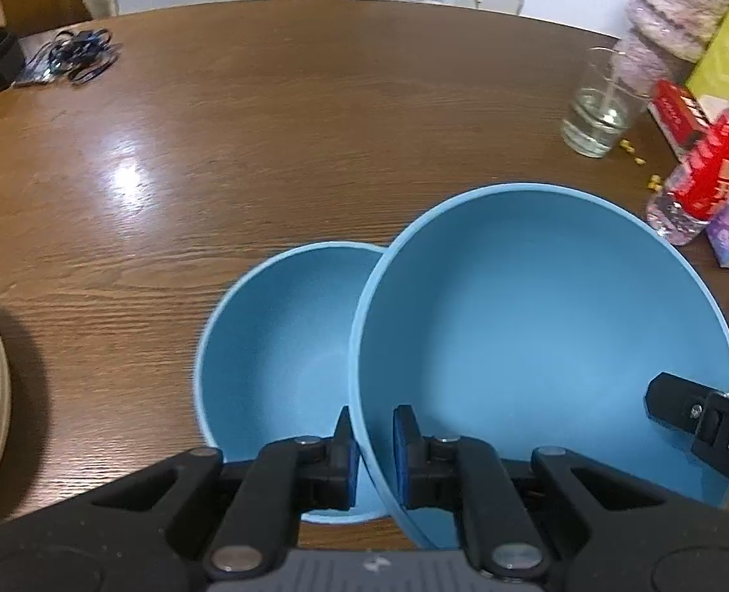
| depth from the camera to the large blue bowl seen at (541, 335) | 7.7 inches |
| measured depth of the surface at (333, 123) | 17.9 inches |
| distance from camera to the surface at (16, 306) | 12.8 inches |
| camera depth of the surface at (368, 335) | 5.5 inches |
